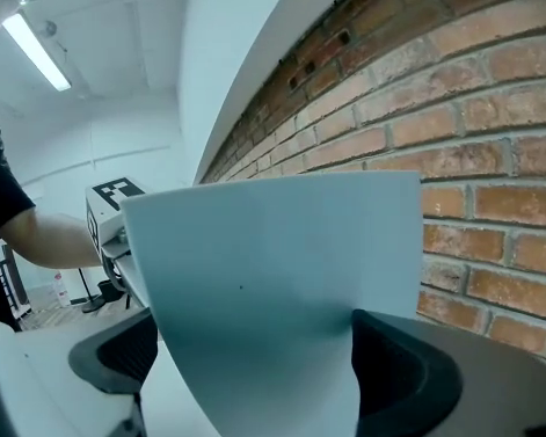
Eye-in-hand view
Q: Check if pixel (x=242, y=170) is closer to camera than pixel (x=212, y=77).
A: No.
Q: Need depth of the blue slab seen at (x=273, y=310) from the camera. (in centimetres)
A: 6.5 cm.
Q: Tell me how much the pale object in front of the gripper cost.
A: Can't tell from the photo.
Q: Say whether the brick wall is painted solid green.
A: No, it isn't.
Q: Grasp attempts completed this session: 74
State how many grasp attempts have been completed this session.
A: 74 grasp attempts have been completed this session.
Q: Does pixel (x=128, y=106) lie farther from the camera than pixel (x=201, y=92)?
A: Yes.
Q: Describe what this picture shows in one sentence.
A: A gripper with dark fingers is at a pale, smooth-sided object in a white room with a brick wall on the right and part of a person's arm on the left.
Q: What distance separates pixel (x=304, y=148) from the camera (centimetres)?
A: 47.0 cm.
